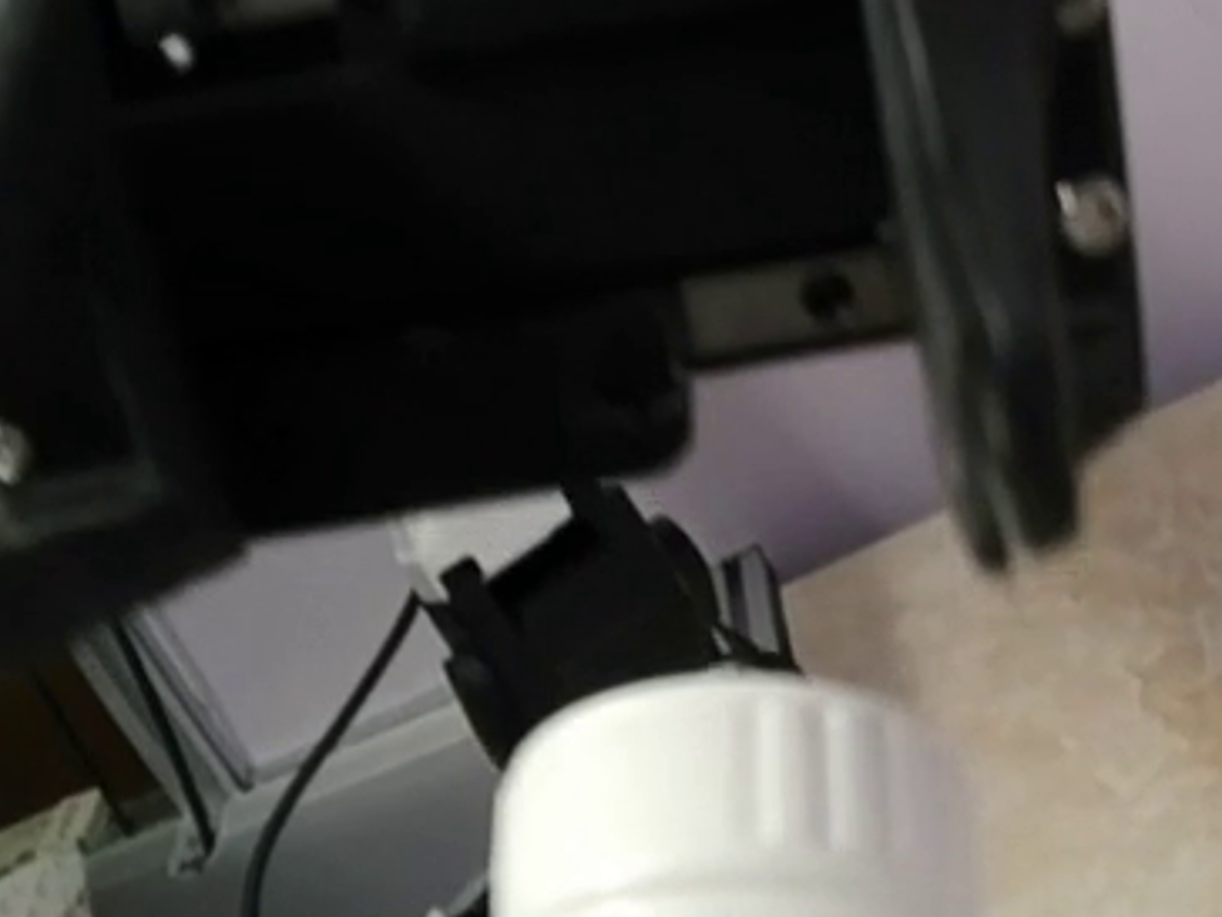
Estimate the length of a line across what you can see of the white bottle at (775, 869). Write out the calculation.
Real size ≈ 2.8 cm
Endpoints: (491, 869), (975, 869)
Size in the image = 975 - 491 = 484 px
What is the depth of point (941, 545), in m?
0.728
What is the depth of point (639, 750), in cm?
9.3
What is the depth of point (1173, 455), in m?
0.707
